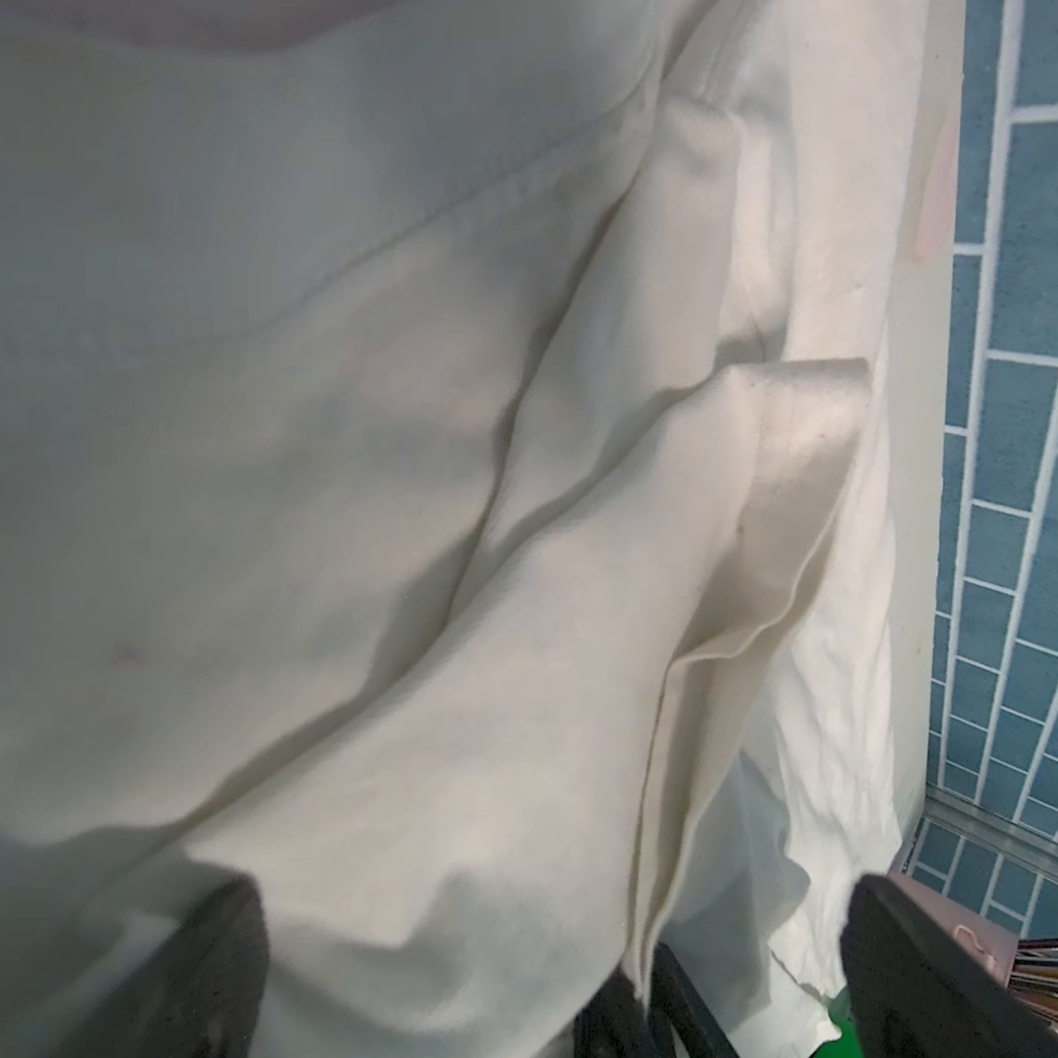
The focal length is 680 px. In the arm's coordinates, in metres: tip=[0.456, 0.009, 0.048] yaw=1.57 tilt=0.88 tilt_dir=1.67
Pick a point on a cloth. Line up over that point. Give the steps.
Cloth: pixel (251, 484)
Where the gripper would land: (372, 779)
Offset right in the image ≈ -0.012 m
Offset up in the image ≈ 0.053 m
Image right, in the arm's axes = (cos(yaw), sin(yaw)) = (cos(1.57), sin(1.57)) = (0.001, 1.000)
Image up, in the arm's axes = (-sin(yaw), cos(yaw)) = (-1.000, 0.001)
Move = offset right · image right + offset up · image up = -0.012 · (0.001, 1.000) + 0.053 · (-1.000, 0.001) = (-0.053, -0.012) m
Goal = tip + move = (0.456, 0.009) + (-0.053, -0.012) = (0.403, -0.003) m
Distance to move = √((-0.053)² + (-0.012)²) = 0.054 m
Lined up already (within 0.02 m)? 0.054 ≥ 0.02, so no
